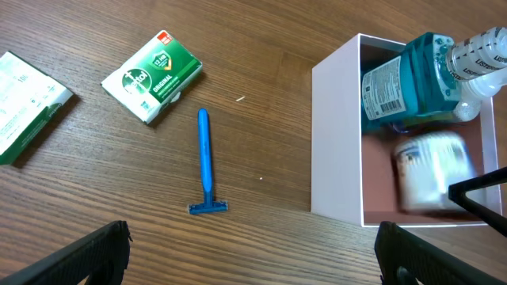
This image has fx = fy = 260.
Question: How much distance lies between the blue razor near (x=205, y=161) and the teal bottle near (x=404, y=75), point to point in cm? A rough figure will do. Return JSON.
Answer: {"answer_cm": 22}

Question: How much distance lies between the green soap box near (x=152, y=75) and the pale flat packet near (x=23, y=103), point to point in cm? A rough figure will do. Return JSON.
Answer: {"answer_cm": 11}

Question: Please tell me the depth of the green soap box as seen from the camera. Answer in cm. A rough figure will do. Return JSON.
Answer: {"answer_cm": 26}

